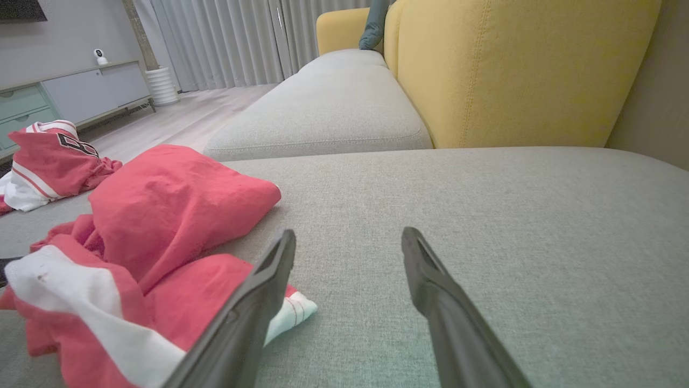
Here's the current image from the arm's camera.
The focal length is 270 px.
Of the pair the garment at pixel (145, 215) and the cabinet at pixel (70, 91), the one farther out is the cabinet.
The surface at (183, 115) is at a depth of 244.7 centimetres.
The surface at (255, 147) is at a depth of 60.1 centimetres.
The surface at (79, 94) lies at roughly 193.5 centimetres from the camera.
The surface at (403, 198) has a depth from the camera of 27.4 centimetres.
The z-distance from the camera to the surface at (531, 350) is 14.7 centimetres.
